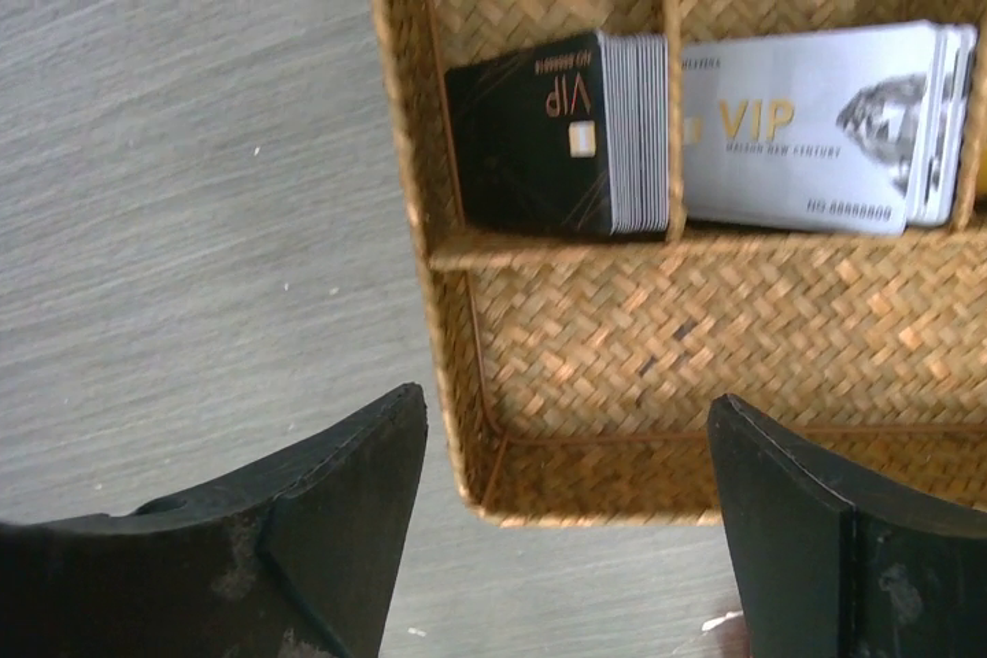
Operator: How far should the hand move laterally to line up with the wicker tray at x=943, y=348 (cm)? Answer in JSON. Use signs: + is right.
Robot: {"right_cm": 15.9}
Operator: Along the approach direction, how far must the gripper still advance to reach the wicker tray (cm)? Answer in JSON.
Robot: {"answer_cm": 7.3}
